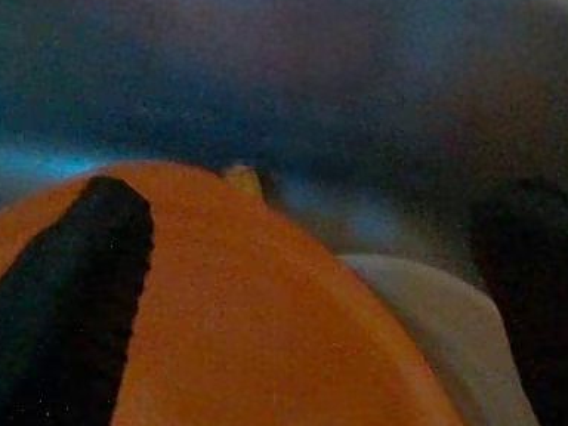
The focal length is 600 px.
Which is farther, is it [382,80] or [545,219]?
[382,80]

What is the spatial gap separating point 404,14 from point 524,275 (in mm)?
227

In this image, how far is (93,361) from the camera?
74mm

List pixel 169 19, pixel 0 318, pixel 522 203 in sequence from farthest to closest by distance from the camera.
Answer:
pixel 169 19, pixel 522 203, pixel 0 318

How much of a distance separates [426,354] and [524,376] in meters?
0.183

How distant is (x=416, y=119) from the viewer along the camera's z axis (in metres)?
0.308

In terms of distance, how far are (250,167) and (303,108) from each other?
1.99 inches

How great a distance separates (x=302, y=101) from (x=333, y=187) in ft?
0.177

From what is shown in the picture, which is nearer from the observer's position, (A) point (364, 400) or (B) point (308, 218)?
(A) point (364, 400)

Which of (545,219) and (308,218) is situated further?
(308,218)

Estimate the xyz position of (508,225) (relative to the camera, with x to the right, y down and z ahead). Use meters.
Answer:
(0.033, 0.002, 0.089)

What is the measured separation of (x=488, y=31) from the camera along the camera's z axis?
0.274m

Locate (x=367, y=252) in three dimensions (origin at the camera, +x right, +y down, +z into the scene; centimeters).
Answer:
(4.6, 2.1, 33.0)

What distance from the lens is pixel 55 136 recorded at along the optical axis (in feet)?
1.152

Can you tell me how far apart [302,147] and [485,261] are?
0.247 meters

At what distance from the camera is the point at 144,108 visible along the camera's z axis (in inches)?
13.26

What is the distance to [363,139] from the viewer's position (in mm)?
325

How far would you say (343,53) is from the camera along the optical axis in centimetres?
30.1

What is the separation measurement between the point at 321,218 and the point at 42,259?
0.274 metres

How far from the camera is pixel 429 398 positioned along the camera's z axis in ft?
0.782

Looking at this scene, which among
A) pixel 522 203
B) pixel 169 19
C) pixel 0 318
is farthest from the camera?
pixel 169 19

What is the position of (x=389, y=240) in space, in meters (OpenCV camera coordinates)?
(0.059, 0.015, 0.333)

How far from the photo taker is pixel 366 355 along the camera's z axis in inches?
9.81
